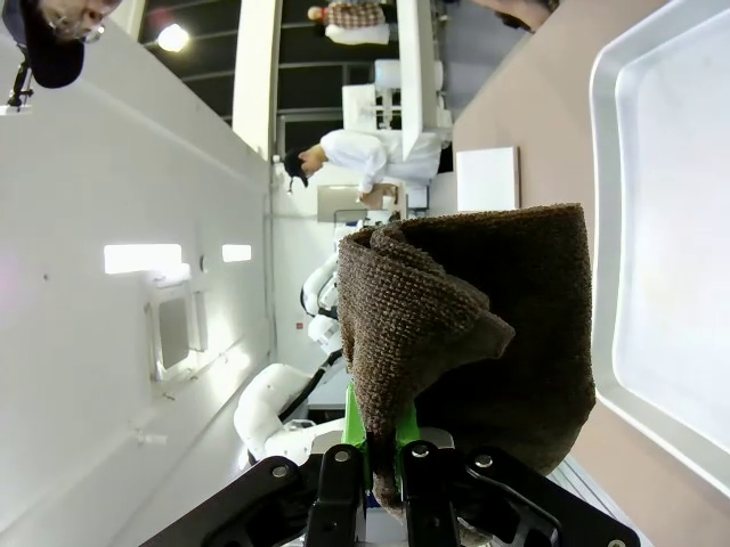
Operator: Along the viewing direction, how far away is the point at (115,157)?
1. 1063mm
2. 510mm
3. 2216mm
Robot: 3
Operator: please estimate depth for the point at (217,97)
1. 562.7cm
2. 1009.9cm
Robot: 1
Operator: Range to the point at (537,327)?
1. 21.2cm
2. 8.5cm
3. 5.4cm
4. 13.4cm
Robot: 4
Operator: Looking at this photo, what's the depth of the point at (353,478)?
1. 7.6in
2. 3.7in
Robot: 2
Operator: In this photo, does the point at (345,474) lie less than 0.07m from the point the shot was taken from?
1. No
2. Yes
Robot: 1
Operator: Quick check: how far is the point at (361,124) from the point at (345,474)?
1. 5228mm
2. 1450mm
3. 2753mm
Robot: 1
